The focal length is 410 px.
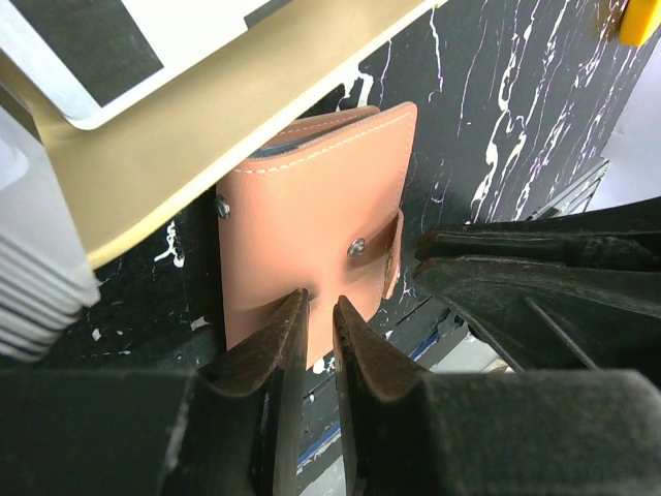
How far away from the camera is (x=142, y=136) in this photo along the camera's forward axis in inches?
2.65

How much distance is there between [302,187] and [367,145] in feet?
0.089

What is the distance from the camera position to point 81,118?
2.63 inches

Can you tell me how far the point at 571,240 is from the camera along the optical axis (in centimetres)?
13.7

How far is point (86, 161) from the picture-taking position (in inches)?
2.58

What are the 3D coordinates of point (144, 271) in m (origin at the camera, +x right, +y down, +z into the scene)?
(-0.050, 0.006, 0.113)

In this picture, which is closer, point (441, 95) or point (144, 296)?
point (144, 296)

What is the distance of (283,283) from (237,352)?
4.6cm

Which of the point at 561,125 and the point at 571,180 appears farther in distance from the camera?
the point at 571,180

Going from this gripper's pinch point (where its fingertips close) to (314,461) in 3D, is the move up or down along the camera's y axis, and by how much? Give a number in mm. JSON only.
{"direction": "down", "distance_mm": 132}

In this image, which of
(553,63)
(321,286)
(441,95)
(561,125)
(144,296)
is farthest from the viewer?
(561,125)

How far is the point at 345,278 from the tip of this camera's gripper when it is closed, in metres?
0.018

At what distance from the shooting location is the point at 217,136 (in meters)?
0.064

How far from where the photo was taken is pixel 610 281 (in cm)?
12.1

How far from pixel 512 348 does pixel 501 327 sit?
11 millimetres

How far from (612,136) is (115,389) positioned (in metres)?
0.709

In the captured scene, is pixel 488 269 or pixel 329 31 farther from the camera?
pixel 488 269

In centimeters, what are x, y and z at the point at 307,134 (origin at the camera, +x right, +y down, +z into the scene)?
(-0.5, -3.4, 11.9)

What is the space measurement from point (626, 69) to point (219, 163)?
518mm

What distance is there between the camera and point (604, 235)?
0.133 metres

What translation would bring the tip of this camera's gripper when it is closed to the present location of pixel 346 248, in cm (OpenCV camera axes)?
(1.1, -2.0, 0.1)

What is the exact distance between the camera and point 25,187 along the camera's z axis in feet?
0.147

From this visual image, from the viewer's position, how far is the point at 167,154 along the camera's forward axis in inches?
2.50

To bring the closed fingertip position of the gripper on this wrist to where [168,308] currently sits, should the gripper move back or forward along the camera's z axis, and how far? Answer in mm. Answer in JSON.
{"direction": "back", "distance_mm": 23}

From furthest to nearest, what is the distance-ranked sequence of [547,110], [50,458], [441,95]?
[547,110], [441,95], [50,458]

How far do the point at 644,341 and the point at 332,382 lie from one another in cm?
16.5

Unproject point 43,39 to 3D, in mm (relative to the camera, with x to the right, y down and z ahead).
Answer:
(-41, -31, 58)
